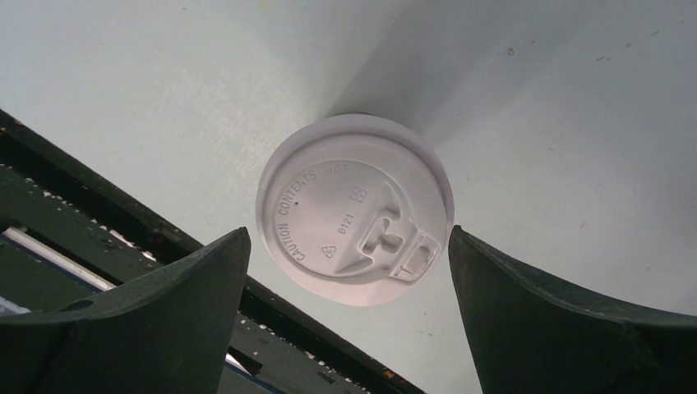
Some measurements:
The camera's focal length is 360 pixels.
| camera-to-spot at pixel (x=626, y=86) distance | 22 cm |
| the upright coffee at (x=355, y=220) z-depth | 15 cm |
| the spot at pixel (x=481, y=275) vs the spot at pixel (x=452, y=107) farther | the spot at pixel (x=452, y=107) |
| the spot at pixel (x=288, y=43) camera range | 22 cm |
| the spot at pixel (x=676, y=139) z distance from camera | 24 cm |
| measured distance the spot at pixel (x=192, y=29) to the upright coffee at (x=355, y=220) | 16 cm |
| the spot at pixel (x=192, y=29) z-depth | 21 cm |
